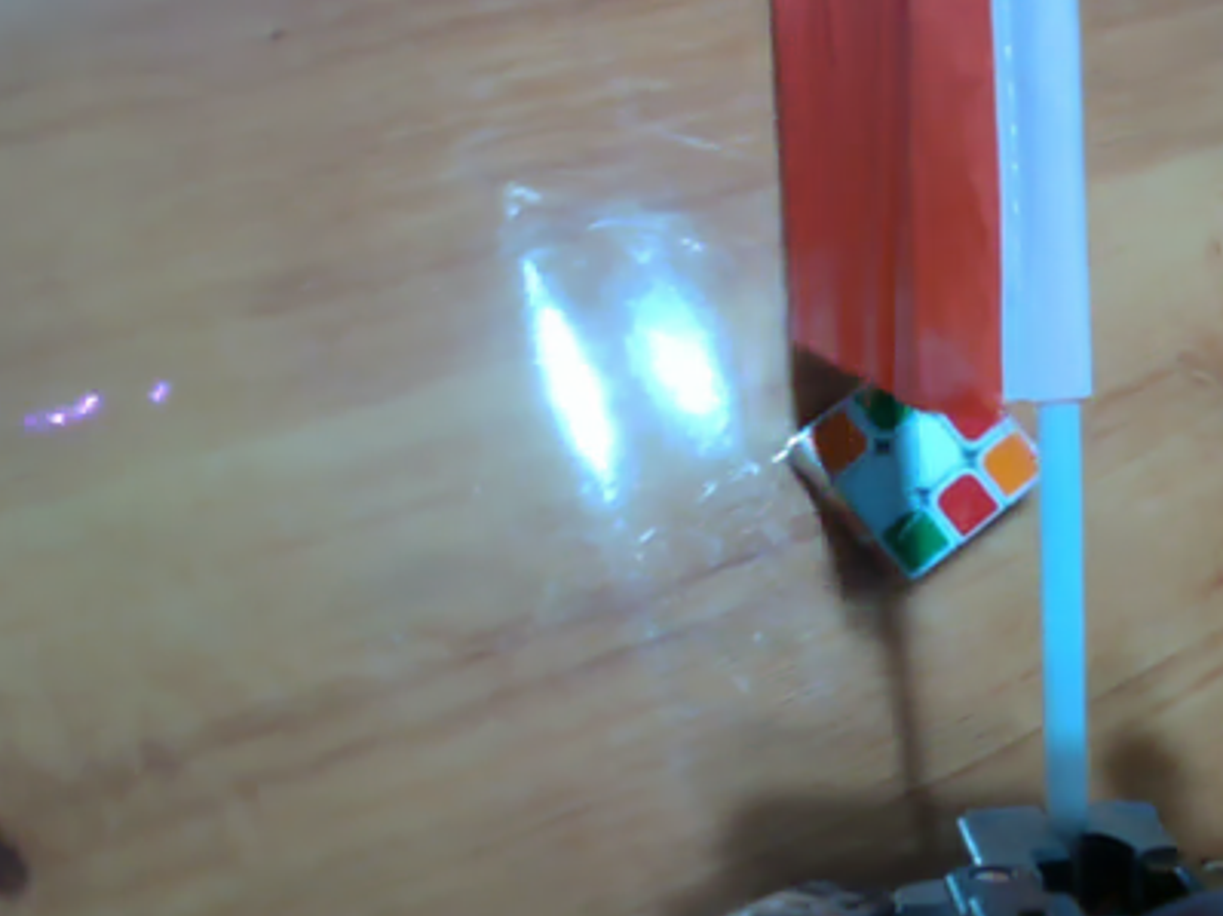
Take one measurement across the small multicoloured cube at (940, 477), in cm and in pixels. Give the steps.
Actual span ~ 5.4 cm
Endpoints: (859, 391), (985, 524)
Span in pixels = sqrt((985 - 859)**2 + (524 - 391)**2) = 183 px
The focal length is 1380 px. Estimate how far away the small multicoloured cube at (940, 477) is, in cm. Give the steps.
Distance = focal length * actual span / span in pixels = 1380 * 5.4 / 183 = 40.7 cm
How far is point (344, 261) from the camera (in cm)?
44.4
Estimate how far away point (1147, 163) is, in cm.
47.0
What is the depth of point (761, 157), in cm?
45.7
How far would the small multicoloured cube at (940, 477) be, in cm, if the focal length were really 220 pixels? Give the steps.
Distance = focal length * actual span / span in pixels = 220 * 5.4 / 183 = 6.5 cm
